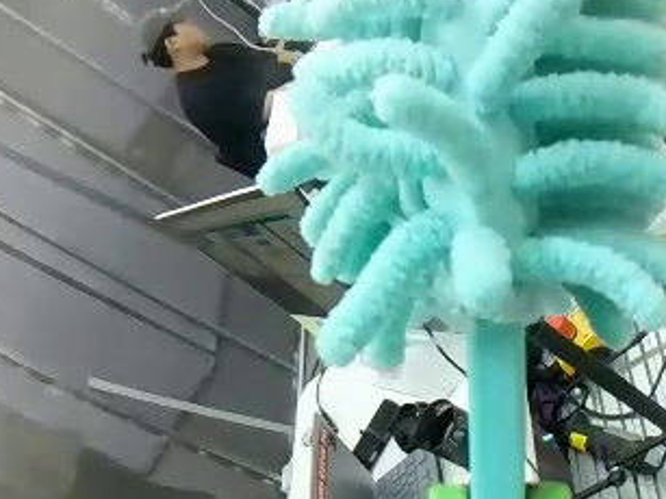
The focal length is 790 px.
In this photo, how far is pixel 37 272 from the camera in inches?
124.32

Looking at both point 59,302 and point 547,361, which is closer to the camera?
point 547,361

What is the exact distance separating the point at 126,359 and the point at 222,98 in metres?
1.195

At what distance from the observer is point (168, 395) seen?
130.73 inches

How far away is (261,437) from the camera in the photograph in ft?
11.329

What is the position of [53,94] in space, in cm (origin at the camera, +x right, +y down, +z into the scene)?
(-142.5, -79.7, 376.7)

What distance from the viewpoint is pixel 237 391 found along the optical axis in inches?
142.44

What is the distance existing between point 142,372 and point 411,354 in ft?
7.304

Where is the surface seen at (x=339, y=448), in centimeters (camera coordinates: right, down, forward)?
(0.6, 30.6, 119.2)

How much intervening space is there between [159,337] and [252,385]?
1.728 feet

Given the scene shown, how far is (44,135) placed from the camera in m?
3.578

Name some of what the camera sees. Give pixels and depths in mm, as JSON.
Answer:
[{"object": "fluffy teal duster", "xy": [478, 72], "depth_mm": 105}]

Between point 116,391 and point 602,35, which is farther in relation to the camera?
point 116,391

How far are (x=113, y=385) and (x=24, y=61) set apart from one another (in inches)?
68.95

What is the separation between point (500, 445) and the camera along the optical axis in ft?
0.395

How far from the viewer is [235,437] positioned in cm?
335.3

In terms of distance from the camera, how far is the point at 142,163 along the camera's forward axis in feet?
13.011

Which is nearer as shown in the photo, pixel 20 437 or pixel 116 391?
pixel 20 437
